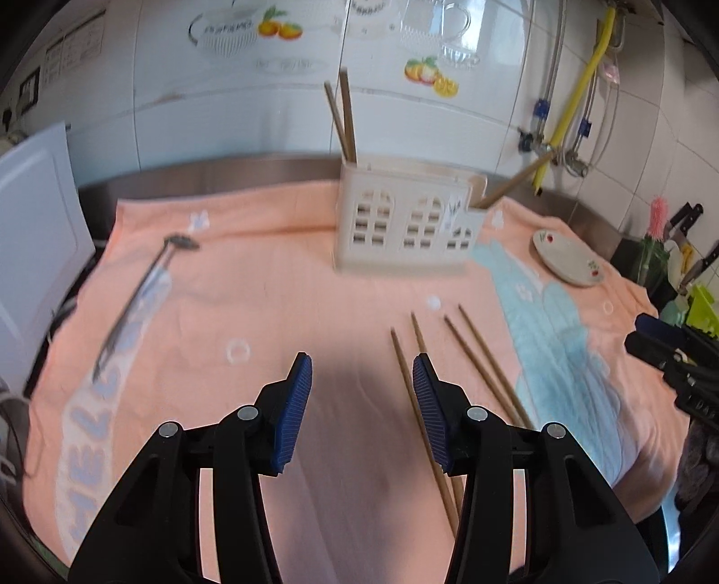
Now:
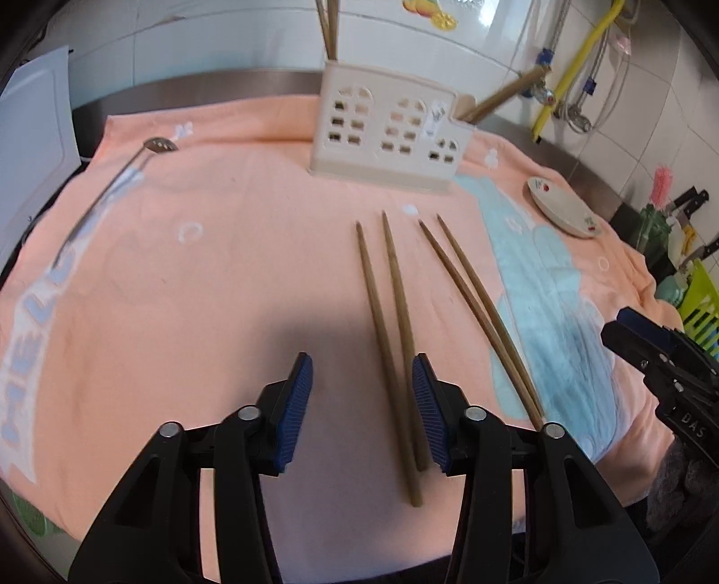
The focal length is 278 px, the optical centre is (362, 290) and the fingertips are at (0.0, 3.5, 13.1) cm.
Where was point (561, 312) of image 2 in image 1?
[570, 375]
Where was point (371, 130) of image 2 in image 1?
[393, 230]
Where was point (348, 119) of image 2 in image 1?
[371, 222]
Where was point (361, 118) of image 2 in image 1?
[383, 220]
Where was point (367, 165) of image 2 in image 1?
[391, 262]
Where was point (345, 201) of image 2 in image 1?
[375, 304]
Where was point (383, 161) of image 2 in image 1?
[405, 256]
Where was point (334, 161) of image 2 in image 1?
[359, 261]
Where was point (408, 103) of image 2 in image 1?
[427, 201]
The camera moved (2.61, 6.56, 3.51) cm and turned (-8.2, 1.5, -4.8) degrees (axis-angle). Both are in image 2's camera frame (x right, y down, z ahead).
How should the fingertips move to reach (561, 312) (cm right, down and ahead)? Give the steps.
In image 1: (570, 375)
Lens distortion: too large to triangulate
Depth by eye ≈ 25.4 cm
Right of the camera ≈ 22.5 cm
Down from the camera ≈ 2.5 cm
From the fingertips = (right, down, depth) - fingertips = (22.5, 2.5, 25.4) - (0.0, 3.5, 13.1) = (22.5, -1.0, 12.3) cm
Between the fingers? no
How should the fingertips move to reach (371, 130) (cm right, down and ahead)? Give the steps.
In image 1: (393, 230)
Lens distortion: too large to triangulate
Depth by eye ≈ 27.2 cm
Right of the camera ≈ 1.0 cm
Down from the camera ≈ -17.7 cm
From the fingertips = (right, down, depth) - fingertips = (1.0, -17.7, 27.2) - (0.0, 3.5, 13.1) = (1.0, -21.2, 14.1) cm
Between the fingers? no
